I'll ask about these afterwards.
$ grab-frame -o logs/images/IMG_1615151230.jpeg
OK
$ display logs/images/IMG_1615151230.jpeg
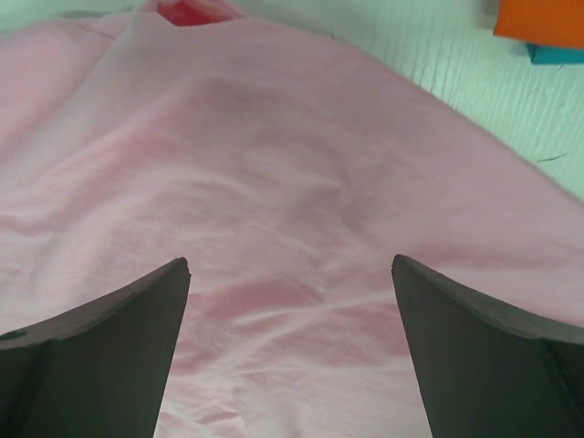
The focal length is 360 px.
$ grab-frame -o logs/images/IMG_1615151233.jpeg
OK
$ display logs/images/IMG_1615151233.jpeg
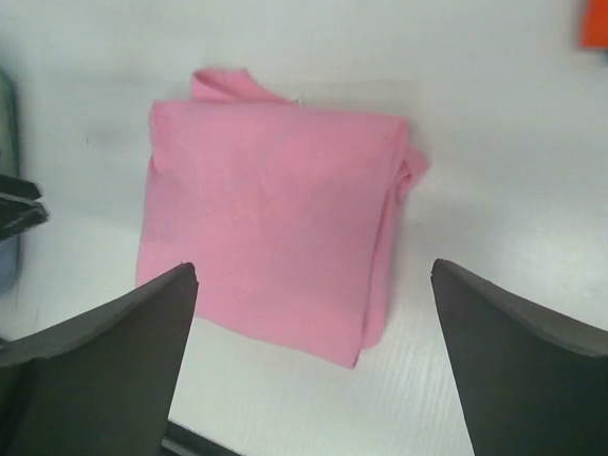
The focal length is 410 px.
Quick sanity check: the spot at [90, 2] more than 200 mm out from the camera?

yes

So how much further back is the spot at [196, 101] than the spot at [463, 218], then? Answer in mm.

92

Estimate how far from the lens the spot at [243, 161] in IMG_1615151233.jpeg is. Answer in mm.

391

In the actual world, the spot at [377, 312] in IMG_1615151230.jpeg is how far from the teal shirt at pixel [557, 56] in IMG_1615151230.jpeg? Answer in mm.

178

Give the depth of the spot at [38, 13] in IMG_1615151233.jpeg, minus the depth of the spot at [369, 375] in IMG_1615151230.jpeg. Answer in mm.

243

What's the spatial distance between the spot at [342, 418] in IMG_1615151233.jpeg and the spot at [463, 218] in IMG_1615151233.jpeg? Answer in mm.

204

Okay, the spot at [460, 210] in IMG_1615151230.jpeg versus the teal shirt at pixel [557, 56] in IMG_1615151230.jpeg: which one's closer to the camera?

teal shirt at pixel [557, 56] in IMG_1615151230.jpeg

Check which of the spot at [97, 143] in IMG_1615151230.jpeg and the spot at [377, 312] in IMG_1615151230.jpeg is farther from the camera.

spot at [377, 312] in IMG_1615151230.jpeg

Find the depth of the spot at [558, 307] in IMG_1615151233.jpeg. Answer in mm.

303

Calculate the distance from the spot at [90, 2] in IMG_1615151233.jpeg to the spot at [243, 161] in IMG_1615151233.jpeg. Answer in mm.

305

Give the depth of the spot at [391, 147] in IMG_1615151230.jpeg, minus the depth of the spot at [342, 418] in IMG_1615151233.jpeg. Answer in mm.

-170

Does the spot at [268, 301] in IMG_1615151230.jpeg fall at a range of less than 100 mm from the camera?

no

